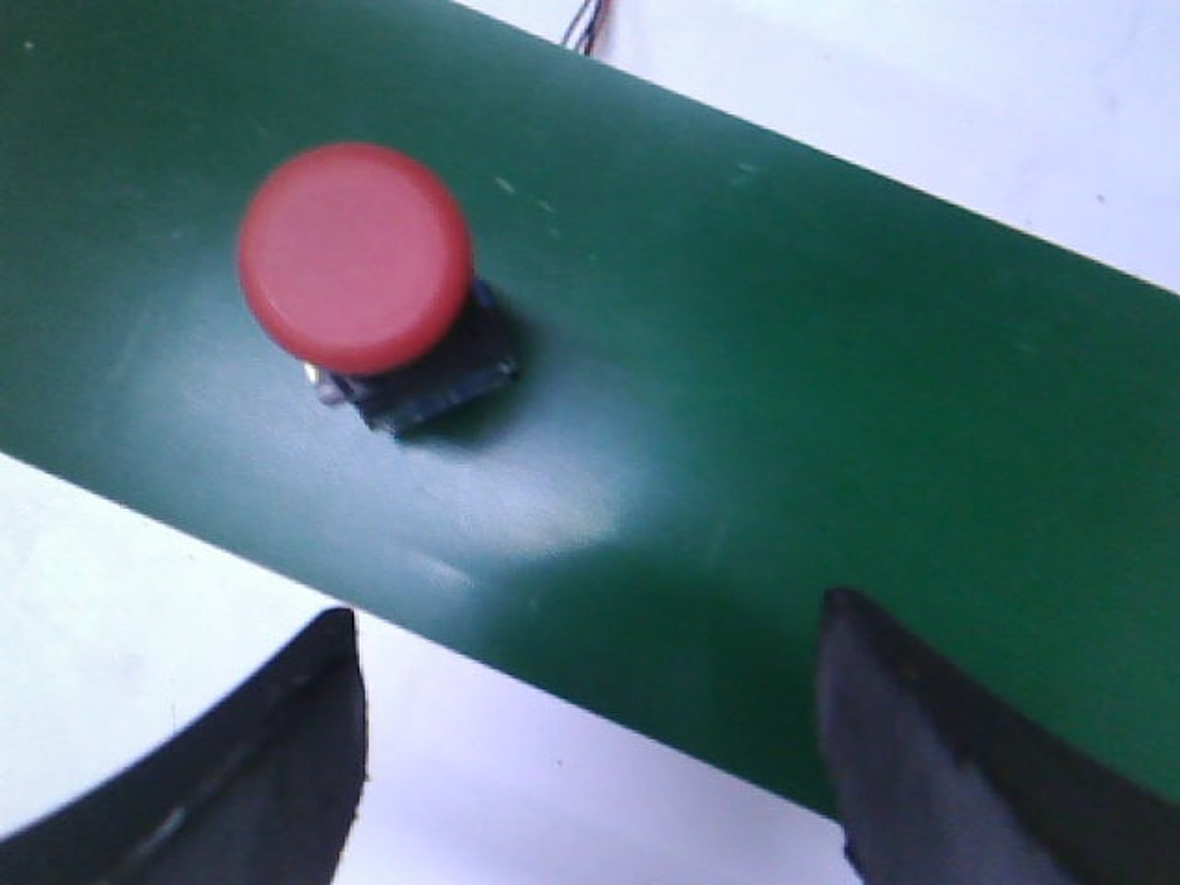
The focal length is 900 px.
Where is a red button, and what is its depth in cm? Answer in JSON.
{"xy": [354, 240], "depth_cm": 14.6}
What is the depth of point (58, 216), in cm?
22.0
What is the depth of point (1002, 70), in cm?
30.8
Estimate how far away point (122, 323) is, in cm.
21.7
